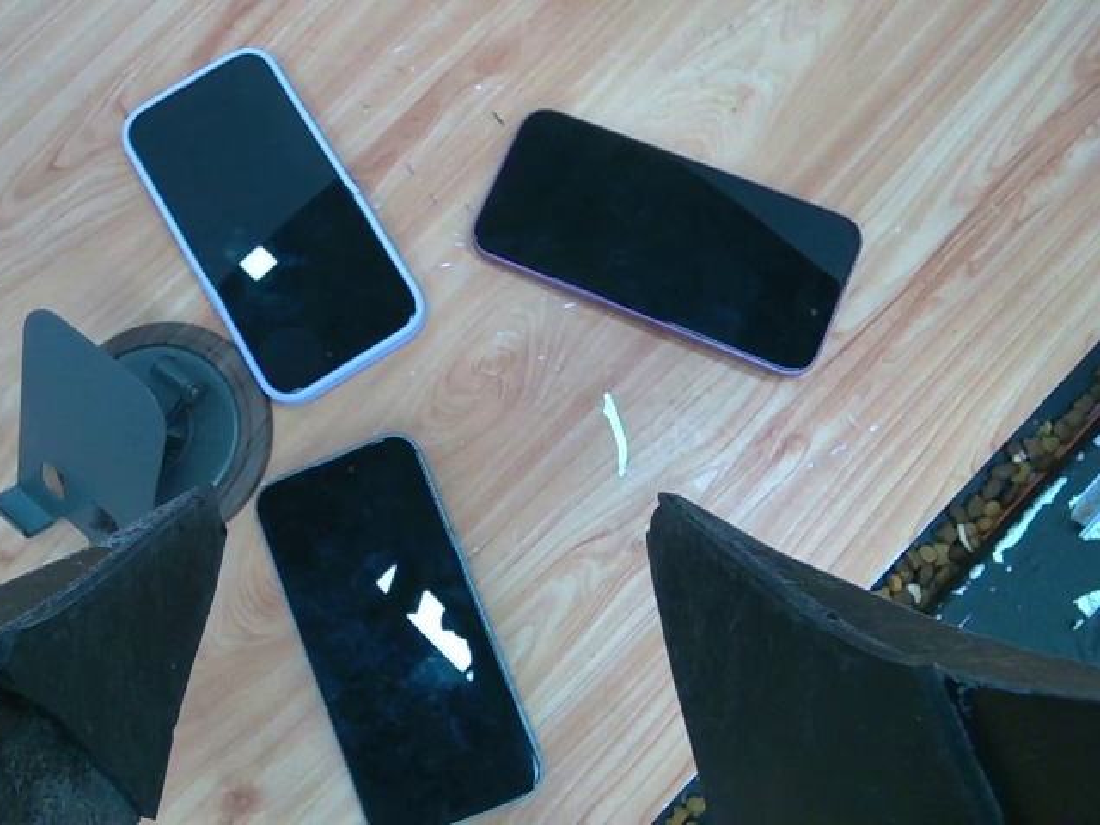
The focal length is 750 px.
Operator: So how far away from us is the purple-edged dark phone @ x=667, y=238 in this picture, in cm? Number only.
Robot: 30.0
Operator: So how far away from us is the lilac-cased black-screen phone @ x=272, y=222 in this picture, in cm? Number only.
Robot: 31.1
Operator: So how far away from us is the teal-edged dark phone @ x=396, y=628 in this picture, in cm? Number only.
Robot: 28.7
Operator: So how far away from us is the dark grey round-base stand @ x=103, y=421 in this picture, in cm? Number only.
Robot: 25.6
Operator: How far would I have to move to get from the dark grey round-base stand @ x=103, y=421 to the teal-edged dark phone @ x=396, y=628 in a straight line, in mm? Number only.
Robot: 131
